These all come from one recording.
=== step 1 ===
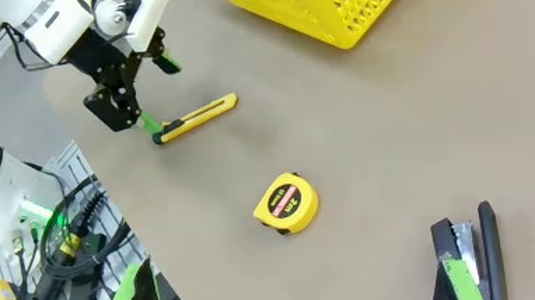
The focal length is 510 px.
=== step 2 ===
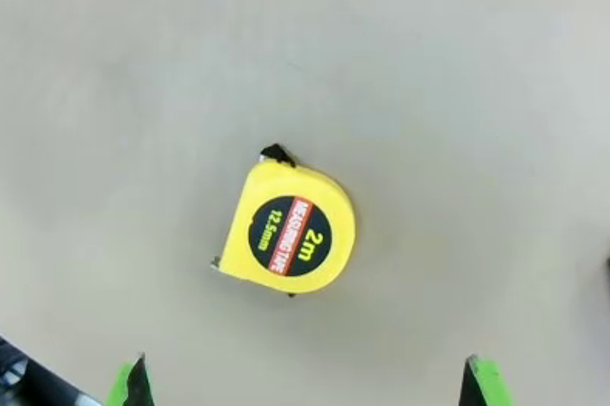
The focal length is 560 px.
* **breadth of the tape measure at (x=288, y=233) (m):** 0.06
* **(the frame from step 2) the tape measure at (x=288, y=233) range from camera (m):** 0.26
